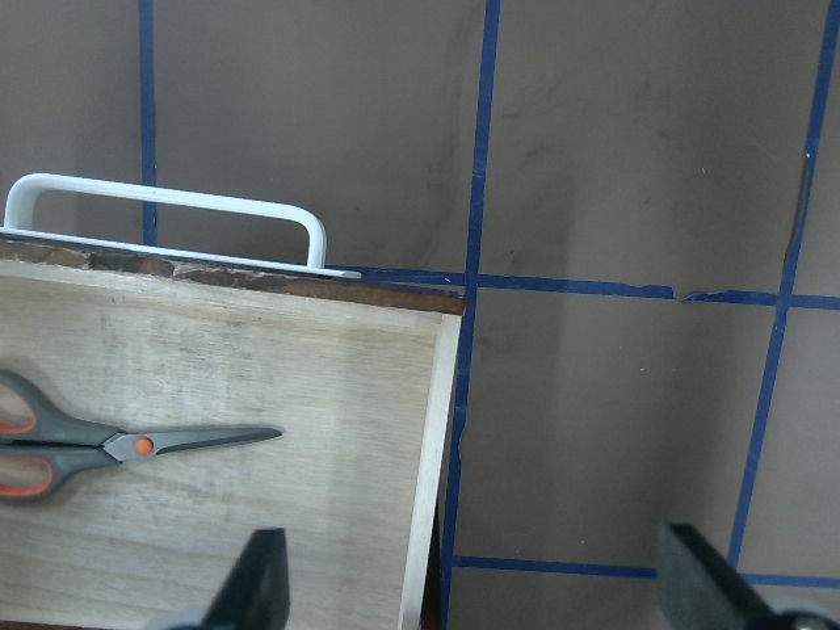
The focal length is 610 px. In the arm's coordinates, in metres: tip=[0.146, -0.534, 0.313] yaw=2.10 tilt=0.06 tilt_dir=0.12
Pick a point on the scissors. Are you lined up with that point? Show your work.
Scissors: at (47, 445)
Where the gripper would land: (454, 383)
Gap right in the picture ≈ -0.233 m
Gap up in the picture ≈ -0.041 m
Picture right, in the arm's axes = (cos(yaw), sin(yaw)) = (cos(2.10), sin(2.10)) = (-0.505, 0.863)
Picture up, in the arm's axes = (-sin(yaw), cos(yaw)) = (-0.863, -0.505)
Move = gap right × picture right + gap up × picture up = -0.233 × (-0.505, 0.863) + (-0.041) × (-0.863, -0.505) = (0.153, -0.180) m
New position = tip + move = (0.146, -0.534) + (0.153, -0.180) = (0.299, -0.714) m
Distance to move = √(0.153² + (-0.180)²) = 0.236 m
Lined up (within 0.02 m)? 0.236 ≥ 0.02, so no
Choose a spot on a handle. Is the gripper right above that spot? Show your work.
Handle: at (28, 189)
Where the gripper would land: (454, 383)
Gap right in the picture ≈ -0.215 m
Gap up in the picture ≈ 0.102 m
Picture right, in the arm's axes = (cos(yaw), sin(yaw)) = (cos(2.10), sin(2.10)) = (-0.505, 0.863)
Picture up, in the arm's axes = (-sin(yaw), cos(yaw)) = (-0.863, -0.505)
Move = gap right × picture right + gap up × picture up = -0.215 × (-0.505, 0.863) + 0.102 × (-0.863, -0.505) = (0.021, -0.237) m
New position = tip + move = (0.146, -0.534) + (0.021, -0.237) = (0.167, -0.771) m
Distance to move = √(0.021² + (-0.237)²) = 0.238 m
Lined up (within 0.02 m)? 0.238 ≥ 0.02, so no
